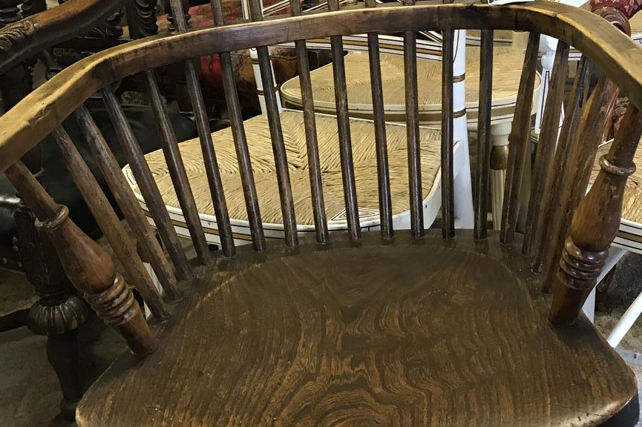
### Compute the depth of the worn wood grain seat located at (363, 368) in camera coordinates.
roughly 1022 mm

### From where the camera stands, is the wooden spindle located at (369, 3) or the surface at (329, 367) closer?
the surface at (329, 367)

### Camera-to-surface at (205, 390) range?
roughly 1007 mm

